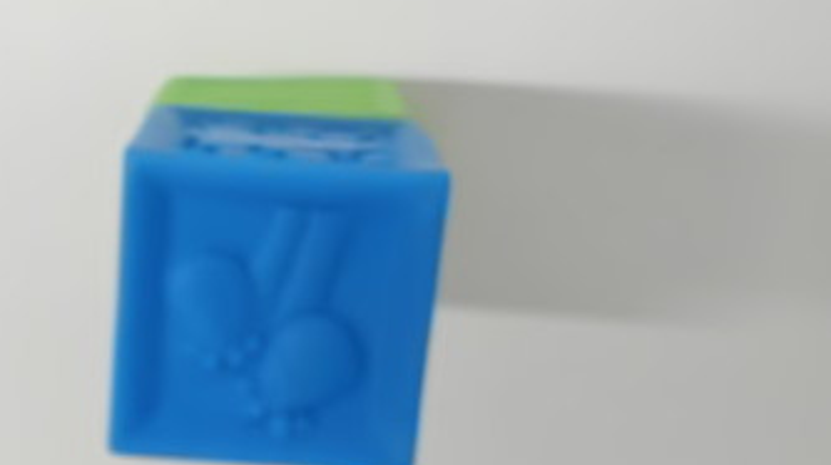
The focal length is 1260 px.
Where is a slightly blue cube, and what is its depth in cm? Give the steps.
Position in the image: (282, 234)
Opposite edges: (120, 278), (433, 298)
Apparent size = sqrt((433 - 120)^2 + (298 - 278)^2) = 314 px
Actual size: about 5.2 cm
Distance from the camera = focal length * actual size / apparent size = 1260 * 5.2 / 314 = 20.9 cm
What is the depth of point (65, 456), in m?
0.327
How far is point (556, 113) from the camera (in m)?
0.301
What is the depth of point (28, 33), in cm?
29.6
